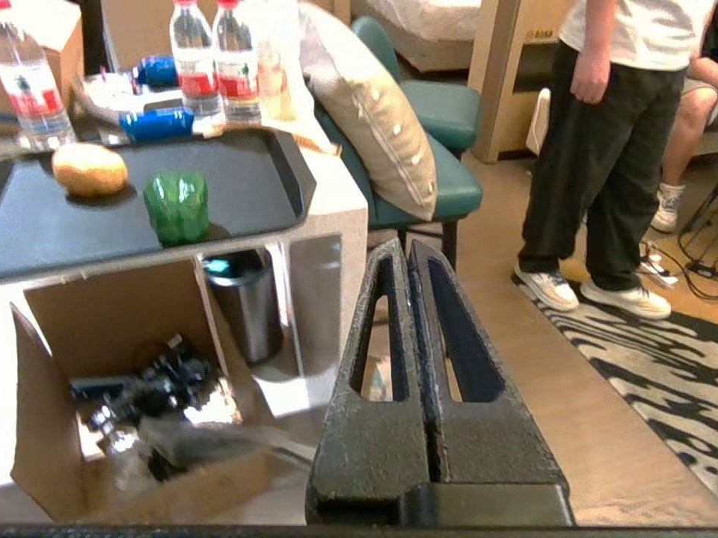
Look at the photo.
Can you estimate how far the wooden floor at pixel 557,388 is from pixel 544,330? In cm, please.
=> 24.7 centimetres
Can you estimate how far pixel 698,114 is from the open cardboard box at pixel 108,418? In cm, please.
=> 231.7 centimetres
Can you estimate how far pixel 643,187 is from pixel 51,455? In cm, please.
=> 173.9 centimetres
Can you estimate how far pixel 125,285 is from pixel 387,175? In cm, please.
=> 72.6 centimetres
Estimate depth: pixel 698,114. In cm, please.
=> 189.1 centimetres
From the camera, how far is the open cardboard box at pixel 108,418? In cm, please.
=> 124.0 centimetres
